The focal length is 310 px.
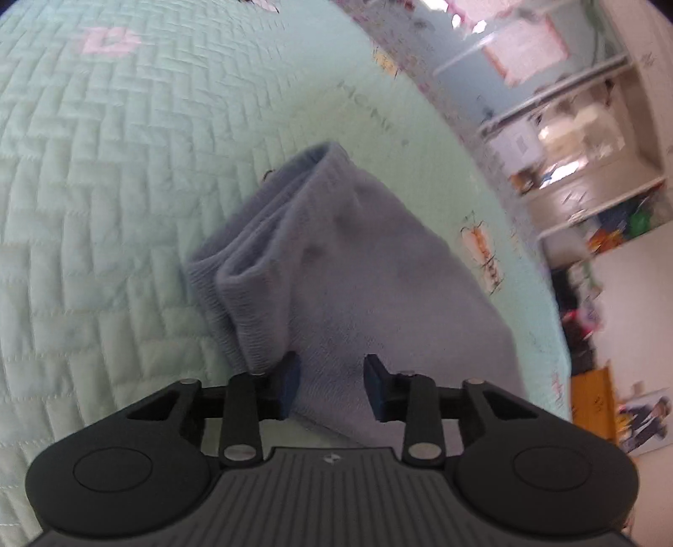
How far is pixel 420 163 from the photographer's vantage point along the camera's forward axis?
40.8 centimetres

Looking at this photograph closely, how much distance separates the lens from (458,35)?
1.405 metres

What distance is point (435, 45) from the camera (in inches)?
59.38

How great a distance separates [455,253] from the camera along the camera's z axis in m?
0.380

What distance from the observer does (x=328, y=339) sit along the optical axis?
157mm

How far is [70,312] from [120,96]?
0.132m

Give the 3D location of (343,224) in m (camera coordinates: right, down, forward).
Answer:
(0.008, -0.036, 0.181)

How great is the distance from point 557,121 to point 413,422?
3.170 m

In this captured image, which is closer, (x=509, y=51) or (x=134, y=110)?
(x=134, y=110)

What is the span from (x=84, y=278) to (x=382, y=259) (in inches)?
6.61

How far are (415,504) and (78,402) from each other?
118mm

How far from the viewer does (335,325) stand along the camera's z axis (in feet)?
0.531

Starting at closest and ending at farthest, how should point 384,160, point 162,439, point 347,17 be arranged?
point 162,439 < point 384,160 < point 347,17

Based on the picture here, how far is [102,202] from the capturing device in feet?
0.374

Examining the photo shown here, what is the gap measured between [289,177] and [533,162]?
249.9 cm

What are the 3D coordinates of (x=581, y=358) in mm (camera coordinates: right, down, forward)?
(1289, 373, 1197)

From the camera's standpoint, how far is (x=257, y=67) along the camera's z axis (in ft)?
0.748

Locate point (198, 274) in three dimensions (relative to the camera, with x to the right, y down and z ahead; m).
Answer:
(-0.059, -0.005, 0.131)

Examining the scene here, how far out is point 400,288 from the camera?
0.666ft

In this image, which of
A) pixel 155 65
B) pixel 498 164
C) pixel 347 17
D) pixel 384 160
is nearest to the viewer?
pixel 155 65

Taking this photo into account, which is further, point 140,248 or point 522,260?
point 522,260

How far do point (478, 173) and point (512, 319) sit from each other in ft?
1.380

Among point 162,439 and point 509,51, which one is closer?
point 162,439
